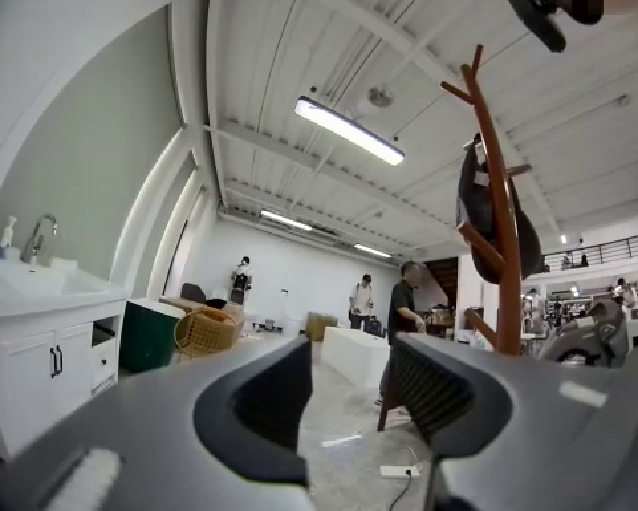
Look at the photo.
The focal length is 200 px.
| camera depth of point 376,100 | 119 cm |
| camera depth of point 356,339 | 280 cm |
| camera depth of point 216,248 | 447 cm |
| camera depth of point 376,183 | 278 cm |
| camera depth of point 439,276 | 482 cm |
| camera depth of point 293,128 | 212 cm |
